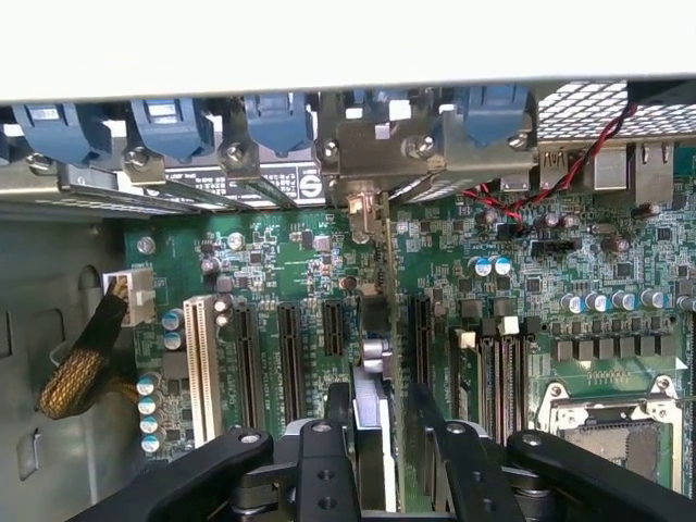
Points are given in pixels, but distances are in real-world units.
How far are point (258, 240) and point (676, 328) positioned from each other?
211mm

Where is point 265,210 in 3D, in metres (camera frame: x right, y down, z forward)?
(-0.038, -0.026, 0.199)

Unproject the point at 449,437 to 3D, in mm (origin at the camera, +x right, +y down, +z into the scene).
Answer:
(24, 41, 101)

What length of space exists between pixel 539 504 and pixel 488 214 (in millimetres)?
134

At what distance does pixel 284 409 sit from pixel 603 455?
161mm

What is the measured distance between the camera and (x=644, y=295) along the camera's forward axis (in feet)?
0.68

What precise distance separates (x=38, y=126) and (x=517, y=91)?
0.284 feet

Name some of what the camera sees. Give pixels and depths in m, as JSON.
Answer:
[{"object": "motherboard", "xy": [522, 283], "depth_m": 0.207}]

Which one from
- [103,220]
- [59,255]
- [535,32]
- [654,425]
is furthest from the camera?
[654,425]

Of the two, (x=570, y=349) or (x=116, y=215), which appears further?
(x=570, y=349)

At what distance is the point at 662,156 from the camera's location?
17.5 centimetres

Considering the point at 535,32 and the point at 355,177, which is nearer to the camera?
the point at 535,32

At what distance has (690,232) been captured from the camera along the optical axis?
0.21 metres

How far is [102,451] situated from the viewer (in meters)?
0.18

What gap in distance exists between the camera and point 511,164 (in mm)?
93

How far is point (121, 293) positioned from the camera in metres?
0.17

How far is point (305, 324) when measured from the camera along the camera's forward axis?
20.4 centimetres

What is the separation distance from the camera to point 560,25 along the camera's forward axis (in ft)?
0.16
